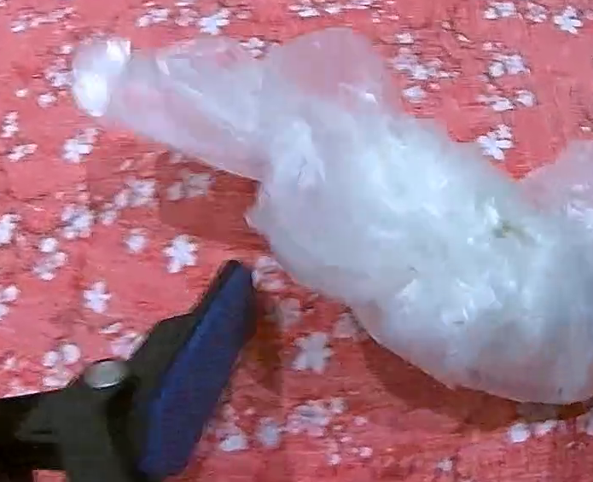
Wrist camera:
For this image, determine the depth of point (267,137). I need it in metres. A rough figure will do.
0.12 m
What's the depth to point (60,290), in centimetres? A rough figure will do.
14 cm
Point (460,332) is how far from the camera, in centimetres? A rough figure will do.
10 cm
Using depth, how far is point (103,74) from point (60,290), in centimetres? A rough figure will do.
6 cm
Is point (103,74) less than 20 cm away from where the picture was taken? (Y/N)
Y
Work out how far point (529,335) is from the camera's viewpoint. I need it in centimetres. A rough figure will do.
10 cm
